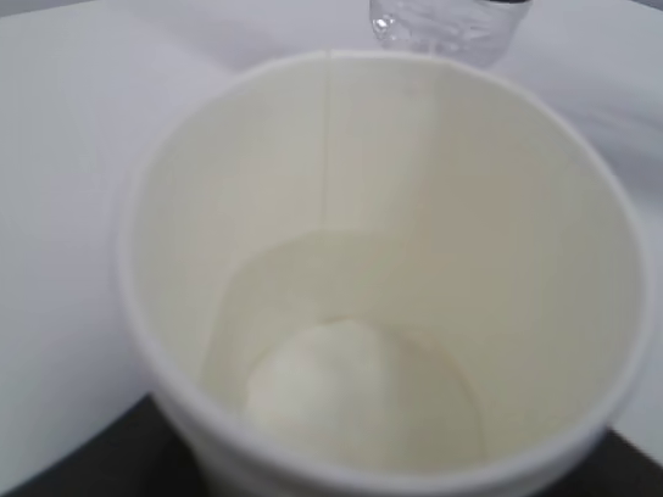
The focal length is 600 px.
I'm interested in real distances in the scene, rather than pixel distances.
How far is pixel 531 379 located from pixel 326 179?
0.05 meters

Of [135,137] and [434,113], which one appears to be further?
[135,137]

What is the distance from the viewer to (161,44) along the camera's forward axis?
34.9 centimetres

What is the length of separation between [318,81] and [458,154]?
30 millimetres

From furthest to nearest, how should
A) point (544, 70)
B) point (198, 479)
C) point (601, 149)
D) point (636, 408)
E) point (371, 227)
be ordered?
point (544, 70)
point (601, 149)
point (636, 408)
point (371, 227)
point (198, 479)

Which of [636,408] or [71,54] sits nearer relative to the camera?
[636,408]

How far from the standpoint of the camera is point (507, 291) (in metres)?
0.12

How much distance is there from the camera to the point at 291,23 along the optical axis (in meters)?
0.40

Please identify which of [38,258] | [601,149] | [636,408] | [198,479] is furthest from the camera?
[601,149]

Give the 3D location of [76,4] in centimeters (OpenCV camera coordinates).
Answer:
(-16.2, -15.5, 38.2)

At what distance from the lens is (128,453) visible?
8.1 cm

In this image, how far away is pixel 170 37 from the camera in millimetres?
358

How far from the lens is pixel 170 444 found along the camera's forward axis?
8.6 cm

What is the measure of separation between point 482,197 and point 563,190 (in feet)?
0.06

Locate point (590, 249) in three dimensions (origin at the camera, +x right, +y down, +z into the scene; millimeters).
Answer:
(40, 0, 92)

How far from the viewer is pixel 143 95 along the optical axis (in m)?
0.30

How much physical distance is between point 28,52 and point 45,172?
0.12 metres

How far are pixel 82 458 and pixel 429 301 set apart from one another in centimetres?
8.3

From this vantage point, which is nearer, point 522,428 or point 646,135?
point 522,428

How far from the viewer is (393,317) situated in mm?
152

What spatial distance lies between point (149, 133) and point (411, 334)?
0.17m

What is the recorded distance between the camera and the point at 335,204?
0.13m

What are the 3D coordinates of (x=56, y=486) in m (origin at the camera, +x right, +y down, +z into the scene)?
(-0.032, 0.028, 0.074)
